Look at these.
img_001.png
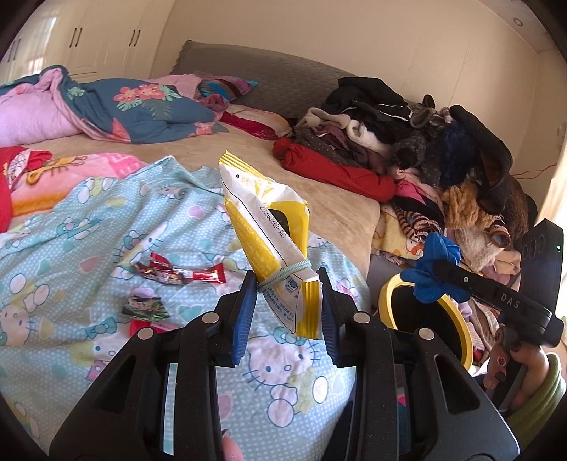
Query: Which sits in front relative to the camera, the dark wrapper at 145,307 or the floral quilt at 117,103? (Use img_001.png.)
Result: The dark wrapper
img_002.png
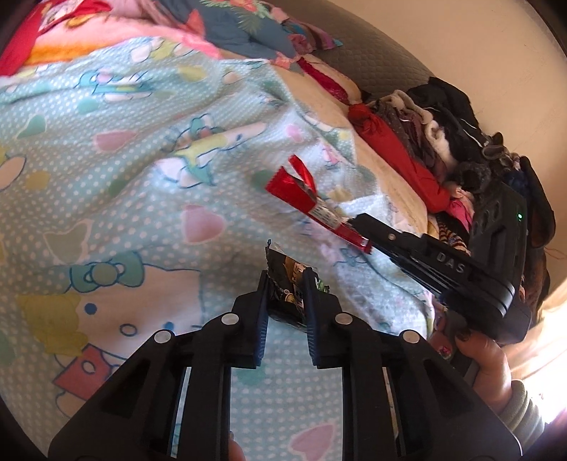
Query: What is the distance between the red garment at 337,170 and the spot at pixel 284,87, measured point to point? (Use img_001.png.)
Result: 93.9 cm
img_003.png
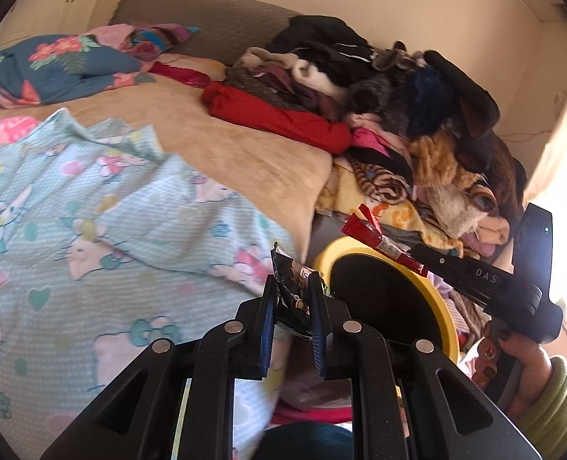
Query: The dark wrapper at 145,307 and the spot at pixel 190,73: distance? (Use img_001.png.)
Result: 207.1 cm
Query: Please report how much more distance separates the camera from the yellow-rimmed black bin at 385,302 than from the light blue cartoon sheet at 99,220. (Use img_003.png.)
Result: 18.8 cm
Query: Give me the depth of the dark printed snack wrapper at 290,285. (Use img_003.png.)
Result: 11.5 cm
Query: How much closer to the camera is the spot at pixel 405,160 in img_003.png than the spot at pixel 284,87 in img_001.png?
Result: 57.0 cm
